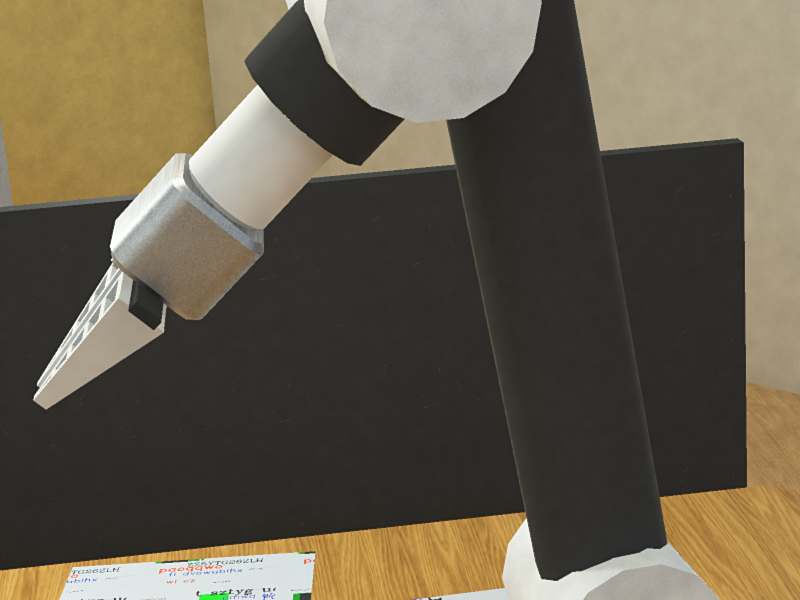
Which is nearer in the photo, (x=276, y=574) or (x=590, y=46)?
(x=276, y=574)

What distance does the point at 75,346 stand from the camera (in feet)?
2.652

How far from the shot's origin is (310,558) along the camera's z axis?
4.687ft

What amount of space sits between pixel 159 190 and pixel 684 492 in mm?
999

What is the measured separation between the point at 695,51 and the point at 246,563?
2.846 m

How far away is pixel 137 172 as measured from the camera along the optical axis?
5.245 metres

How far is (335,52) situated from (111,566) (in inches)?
32.88

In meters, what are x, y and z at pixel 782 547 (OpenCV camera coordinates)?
(0.316, 0.205, 1.387)

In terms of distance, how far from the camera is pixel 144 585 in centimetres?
140.2

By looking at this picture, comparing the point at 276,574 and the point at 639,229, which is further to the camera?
the point at 639,229

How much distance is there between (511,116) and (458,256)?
2.489 ft

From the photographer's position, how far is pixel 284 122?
757mm

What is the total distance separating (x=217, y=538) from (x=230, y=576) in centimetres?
21.5

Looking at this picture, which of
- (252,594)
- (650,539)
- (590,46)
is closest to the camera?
(650,539)

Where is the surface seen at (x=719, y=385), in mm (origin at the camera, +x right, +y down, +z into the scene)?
(311, 83, 1630)

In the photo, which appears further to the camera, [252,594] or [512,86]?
[252,594]

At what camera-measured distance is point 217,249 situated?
30.45 inches

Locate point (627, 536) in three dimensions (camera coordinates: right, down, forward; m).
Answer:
(0.120, 0.125, 0.883)

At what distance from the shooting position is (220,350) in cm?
156.5

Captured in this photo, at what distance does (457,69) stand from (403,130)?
411.0 cm

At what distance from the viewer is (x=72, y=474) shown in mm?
1584

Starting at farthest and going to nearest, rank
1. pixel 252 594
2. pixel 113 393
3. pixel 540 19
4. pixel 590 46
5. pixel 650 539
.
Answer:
pixel 590 46 > pixel 113 393 > pixel 252 594 > pixel 650 539 > pixel 540 19

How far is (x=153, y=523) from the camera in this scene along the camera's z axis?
1608 millimetres
